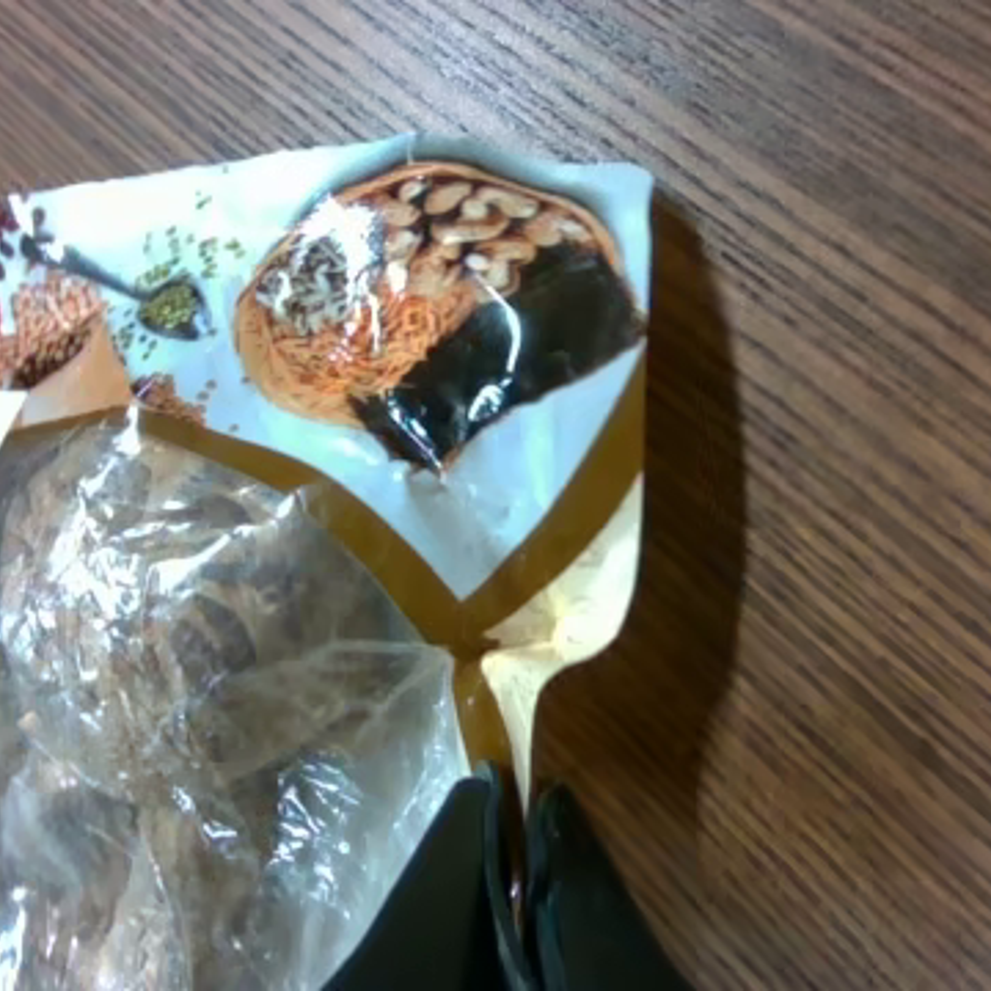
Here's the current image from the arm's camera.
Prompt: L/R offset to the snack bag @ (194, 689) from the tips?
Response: Best guess: 3.5 cm to the left.

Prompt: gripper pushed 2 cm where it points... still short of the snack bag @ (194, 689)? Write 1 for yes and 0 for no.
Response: 0

